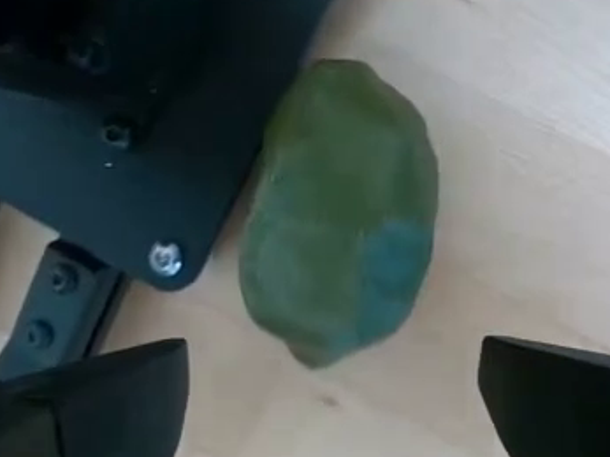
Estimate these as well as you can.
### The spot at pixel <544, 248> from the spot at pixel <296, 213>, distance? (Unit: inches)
2.9

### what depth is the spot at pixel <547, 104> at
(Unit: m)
0.156

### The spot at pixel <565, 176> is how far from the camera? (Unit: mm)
156

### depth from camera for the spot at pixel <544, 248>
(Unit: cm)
15.8

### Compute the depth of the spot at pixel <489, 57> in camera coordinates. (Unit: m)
0.158

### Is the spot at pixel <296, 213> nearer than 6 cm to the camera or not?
no

